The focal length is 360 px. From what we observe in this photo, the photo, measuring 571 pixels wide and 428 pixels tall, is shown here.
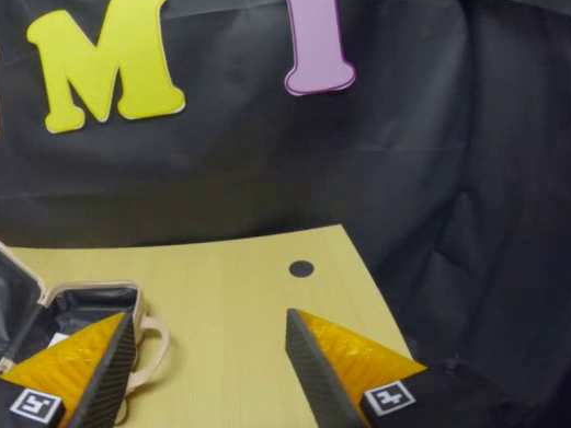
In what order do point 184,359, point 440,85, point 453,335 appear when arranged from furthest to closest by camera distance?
point 453,335
point 440,85
point 184,359

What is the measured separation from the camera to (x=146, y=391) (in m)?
0.503

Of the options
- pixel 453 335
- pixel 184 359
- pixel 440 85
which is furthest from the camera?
pixel 453 335

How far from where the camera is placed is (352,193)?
0.864 metres

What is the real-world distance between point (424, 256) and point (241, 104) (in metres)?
0.744

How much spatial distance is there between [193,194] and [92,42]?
1.450 ft

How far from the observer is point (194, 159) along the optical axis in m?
0.737

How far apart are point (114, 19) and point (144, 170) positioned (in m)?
0.376

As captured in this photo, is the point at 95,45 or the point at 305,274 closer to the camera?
the point at 95,45

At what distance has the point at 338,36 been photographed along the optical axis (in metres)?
0.642

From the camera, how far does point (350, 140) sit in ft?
2.574

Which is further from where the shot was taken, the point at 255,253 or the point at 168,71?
the point at 255,253

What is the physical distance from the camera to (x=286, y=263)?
0.807m

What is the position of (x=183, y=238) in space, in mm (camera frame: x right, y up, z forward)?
(-248, -68, 861)

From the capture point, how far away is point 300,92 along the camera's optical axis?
0.694m

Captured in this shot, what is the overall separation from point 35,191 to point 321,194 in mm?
709

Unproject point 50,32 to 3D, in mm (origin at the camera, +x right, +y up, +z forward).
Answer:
(-465, 432, 537)

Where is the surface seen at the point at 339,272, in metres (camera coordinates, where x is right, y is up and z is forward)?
(0.121, -0.142, 0.774)

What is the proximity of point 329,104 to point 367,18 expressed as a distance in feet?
0.764

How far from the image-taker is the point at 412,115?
2.573ft

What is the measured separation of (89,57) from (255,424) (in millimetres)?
823

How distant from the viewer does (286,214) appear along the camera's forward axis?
86.3 cm

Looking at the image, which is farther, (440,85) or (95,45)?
(440,85)
